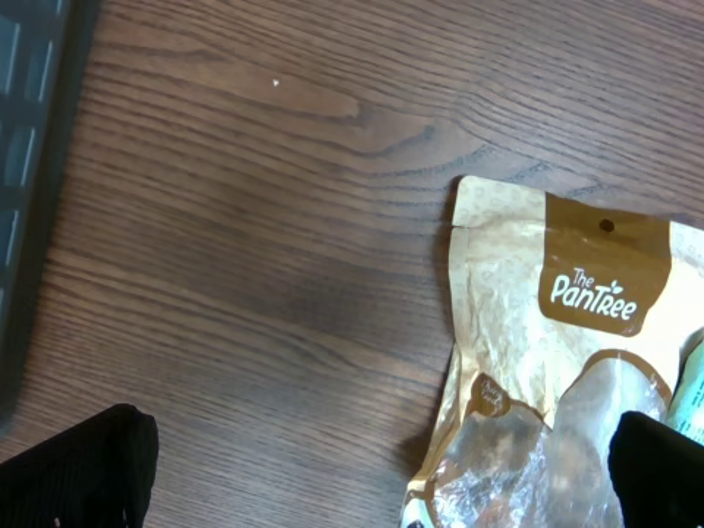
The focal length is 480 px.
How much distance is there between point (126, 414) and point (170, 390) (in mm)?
195

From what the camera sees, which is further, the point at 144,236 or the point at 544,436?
the point at 144,236

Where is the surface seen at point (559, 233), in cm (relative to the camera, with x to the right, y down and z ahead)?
(9.9, -1.4, 22.2)

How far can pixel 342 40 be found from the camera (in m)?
0.24

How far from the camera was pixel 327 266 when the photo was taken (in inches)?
10.14

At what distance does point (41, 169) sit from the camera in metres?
0.24

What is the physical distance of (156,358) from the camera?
0.27m

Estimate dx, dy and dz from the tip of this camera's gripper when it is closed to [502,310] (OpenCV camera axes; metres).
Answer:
(0.066, -0.013, 0.123)

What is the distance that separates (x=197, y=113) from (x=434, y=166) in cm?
12.6

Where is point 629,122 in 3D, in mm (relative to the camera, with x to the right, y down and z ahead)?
(144, -73, 237)

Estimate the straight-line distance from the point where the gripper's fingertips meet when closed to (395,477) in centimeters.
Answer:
20.1

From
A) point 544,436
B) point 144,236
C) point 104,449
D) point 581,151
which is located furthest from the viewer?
point 144,236

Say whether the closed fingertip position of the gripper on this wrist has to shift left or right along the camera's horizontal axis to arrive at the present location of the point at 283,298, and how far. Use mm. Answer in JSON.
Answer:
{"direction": "left", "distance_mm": 41}

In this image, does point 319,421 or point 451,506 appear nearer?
point 451,506

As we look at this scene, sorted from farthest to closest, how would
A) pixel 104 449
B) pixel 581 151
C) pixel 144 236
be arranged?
pixel 144 236 → pixel 581 151 → pixel 104 449

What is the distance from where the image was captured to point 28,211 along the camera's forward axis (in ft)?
0.74

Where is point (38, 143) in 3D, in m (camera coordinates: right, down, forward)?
(-0.137, -0.053, 0.216)

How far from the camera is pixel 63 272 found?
26.6 cm

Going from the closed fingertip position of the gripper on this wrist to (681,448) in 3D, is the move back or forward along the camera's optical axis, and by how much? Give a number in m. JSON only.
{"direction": "back", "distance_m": 0.022}

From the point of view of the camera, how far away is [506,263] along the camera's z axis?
0.22 metres

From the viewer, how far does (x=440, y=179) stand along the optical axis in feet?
0.81

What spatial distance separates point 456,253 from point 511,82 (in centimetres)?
9.3

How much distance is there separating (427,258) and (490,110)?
8.3 centimetres

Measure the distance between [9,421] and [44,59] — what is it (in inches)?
8.00

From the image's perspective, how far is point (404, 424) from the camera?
269 millimetres

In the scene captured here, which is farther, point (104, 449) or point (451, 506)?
point (451, 506)

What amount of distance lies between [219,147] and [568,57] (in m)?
0.18
